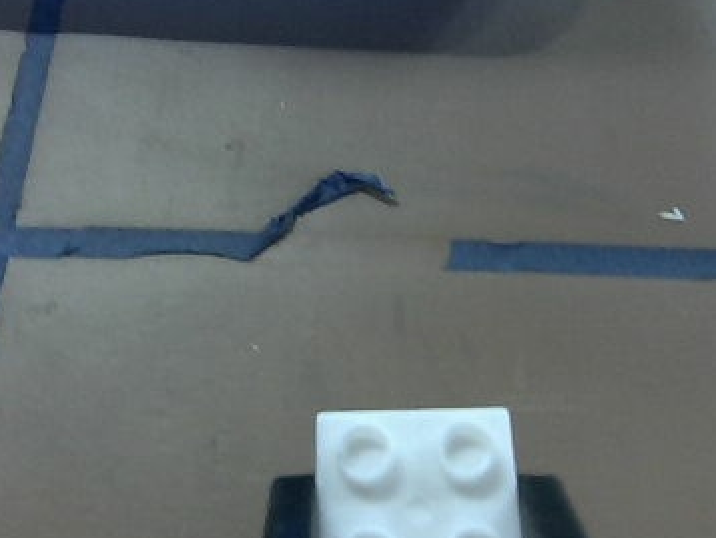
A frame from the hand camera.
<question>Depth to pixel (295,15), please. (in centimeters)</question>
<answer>31.1 centimeters</answer>
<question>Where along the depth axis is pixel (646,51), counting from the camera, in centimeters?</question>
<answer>30.9 centimeters</answer>
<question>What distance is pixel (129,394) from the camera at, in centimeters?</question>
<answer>25.9 centimeters</answer>
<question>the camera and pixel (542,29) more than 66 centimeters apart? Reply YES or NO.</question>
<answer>NO</answer>
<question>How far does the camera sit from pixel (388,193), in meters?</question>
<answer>0.284 meters</answer>
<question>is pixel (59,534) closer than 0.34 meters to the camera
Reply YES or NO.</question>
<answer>YES</answer>
